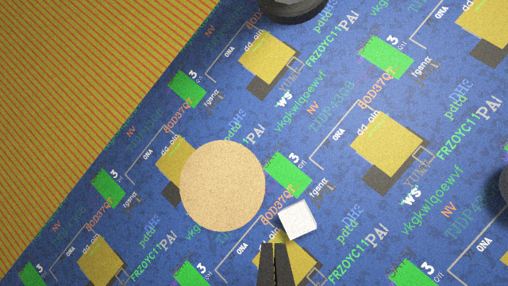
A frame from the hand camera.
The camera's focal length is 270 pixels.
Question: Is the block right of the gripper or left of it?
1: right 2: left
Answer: 1: right

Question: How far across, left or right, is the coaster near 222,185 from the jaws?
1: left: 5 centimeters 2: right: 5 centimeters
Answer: 1: left: 5 centimeters

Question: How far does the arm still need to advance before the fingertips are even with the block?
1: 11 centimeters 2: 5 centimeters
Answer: 1: 11 centimeters

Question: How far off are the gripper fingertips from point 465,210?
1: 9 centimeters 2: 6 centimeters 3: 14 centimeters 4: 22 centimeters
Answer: 4: 22 centimeters

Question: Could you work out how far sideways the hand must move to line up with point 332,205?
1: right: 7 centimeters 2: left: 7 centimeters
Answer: 1: right: 7 centimeters

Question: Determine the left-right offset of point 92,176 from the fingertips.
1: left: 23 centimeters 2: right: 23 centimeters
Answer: 1: left: 23 centimeters

